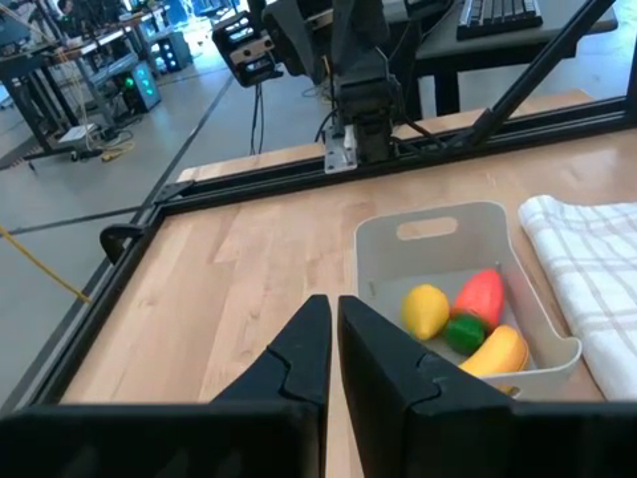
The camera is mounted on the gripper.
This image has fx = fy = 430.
Input: is the camera less than 0.77 metres away from the spot at x=145, y=355
Return a boolean.
Output: True
Input: Camera distance of the spot at x=612, y=128?
Output: 0.616 metres
Input: Report the depth value at the spot at x=20, y=60.
Output: 3.484 metres
Input: What's the camera depth reading for the spot at x=372, y=446?
Output: 0.078 metres
Input: So how far away from us is the spot at x=24, y=290 in this picture?
Output: 2.306 metres
Input: farther from camera: the spot at x=353, y=371 than the spot at x=190, y=108? Return a boolean.
Output: False
